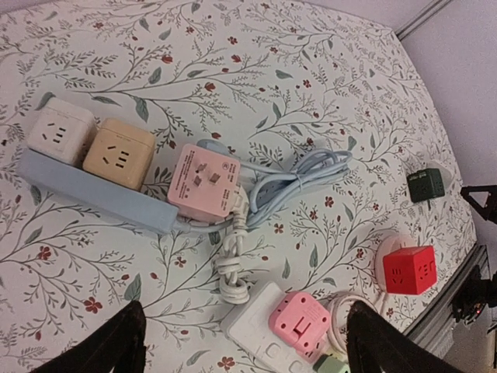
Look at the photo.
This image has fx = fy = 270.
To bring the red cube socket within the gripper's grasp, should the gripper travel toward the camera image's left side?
No.
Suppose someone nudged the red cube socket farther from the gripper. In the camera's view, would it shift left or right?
Right.
